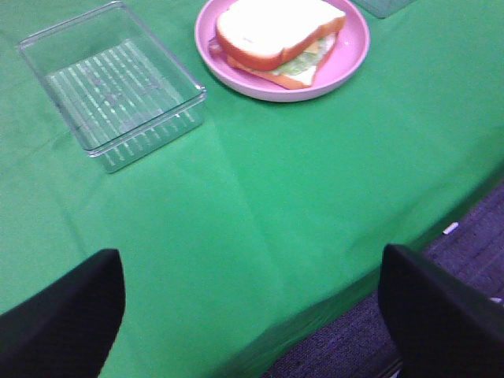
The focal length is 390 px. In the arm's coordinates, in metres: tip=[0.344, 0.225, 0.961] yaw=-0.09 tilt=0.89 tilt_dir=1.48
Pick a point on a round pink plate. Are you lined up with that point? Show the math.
Round pink plate: at (349, 53)
Spot straight below the gripper: (244, 352)
Error right in the picture ≈ 0.126 m
Error up in the picture ≈ 0.333 m
Picture right, in the arm's axes = (cos(yaw), sin(yaw)) = (cos(-0.09), sin(-0.09)) = (0.996, -0.090)
Picture up, in the arm's axes = (-sin(yaw), cos(yaw)) = (0.090, 0.996)
Move = error right * picture right + error up * picture up = 0.126 * (0.996, -0.090) + 0.333 * (0.090, 0.996) = (0.155, 0.320) m
New position = tip + move = (0.344, 0.225) + (0.155, 0.320) = (0.499, 0.545) m
Distance to move = sqrt(0.155^2 + 0.320^2) = 0.356 m
Lined up (within 0.02 m)? 0.356 >= 0.02, so no
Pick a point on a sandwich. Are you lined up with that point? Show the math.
Sandwich: at (280, 41)
Spot straight below the gripper: (244, 352)
Error right in the picture ≈ 0.037 m
Error up in the picture ≈ 0.310 m
Picture right, in the arm's axes = (cos(yaw), sin(yaw)) = (cos(-0.09), sin(-0.09)) = (0.996, -0.090)
Picture up, in the arm's axes = (-sin(yaw), cos(yaw)) = (0.090, 0.996)
Move = error right * picture right + error up * picture up = 0.037 * (0.996, -0.090) + 0.310 * (0.090, 0.996) = (0.065, 0.305) m
New position = tip + move = (0.344, 0.225) + (0.065, 0.305) = (0.409, 0.530) m
Distance to move = sqrt(0.065^2 + 0.305^2) = 0.312 m
Lined up (within 0.02 m)? 0.312 >= 0.02, so no
